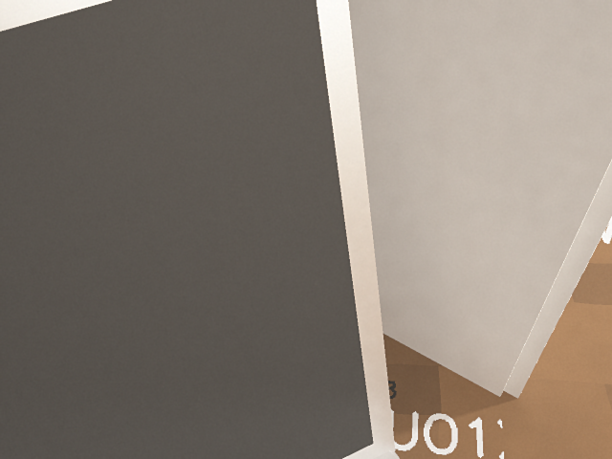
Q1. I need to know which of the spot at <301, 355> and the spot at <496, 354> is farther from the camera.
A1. the spot at <496, 354>

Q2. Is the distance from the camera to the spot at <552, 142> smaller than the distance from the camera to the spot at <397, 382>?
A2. yep

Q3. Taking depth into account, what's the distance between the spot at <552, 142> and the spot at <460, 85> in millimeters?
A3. 30 mm

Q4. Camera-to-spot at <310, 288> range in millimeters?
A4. 243 mm

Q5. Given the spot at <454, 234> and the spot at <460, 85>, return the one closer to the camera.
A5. the spot at <460, 85>

